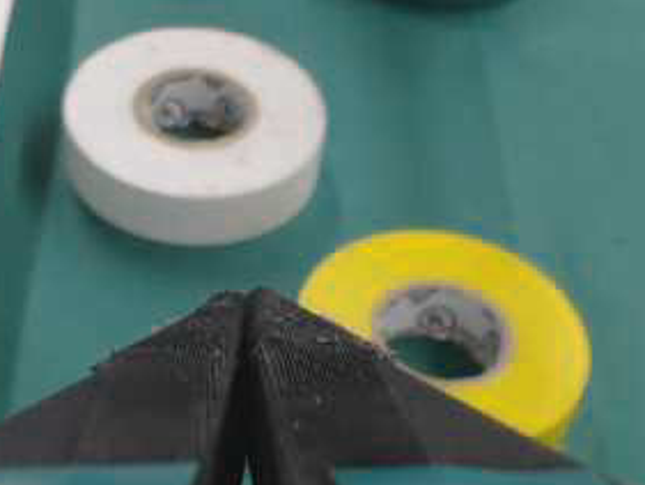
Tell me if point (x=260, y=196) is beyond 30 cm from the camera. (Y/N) Y
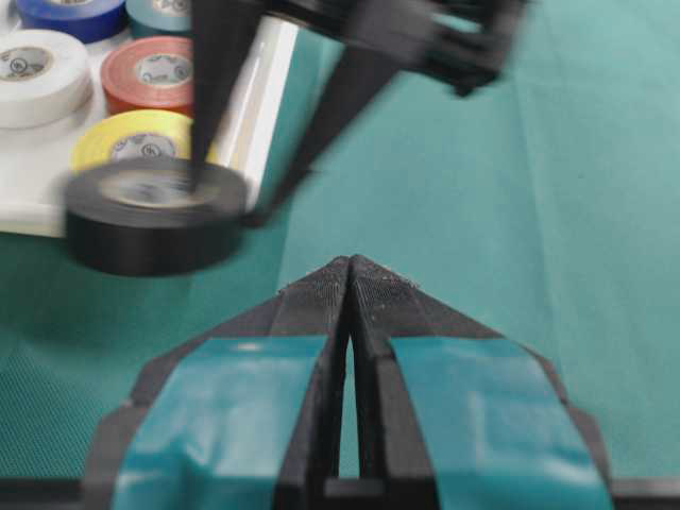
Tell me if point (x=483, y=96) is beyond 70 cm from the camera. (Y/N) N
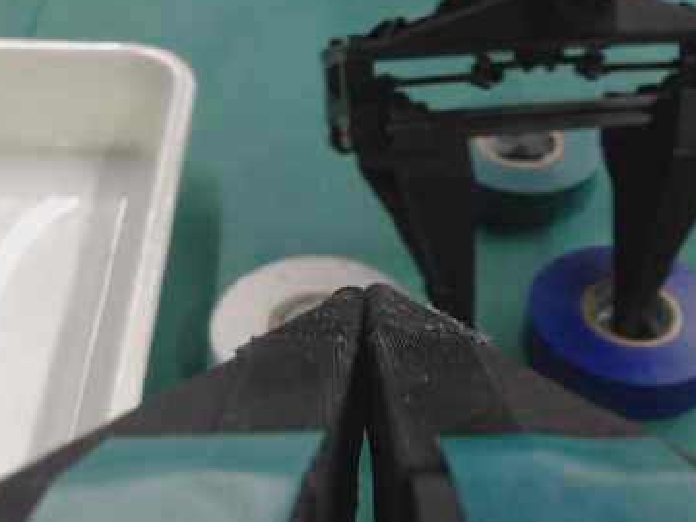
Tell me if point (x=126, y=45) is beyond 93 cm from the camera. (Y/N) N
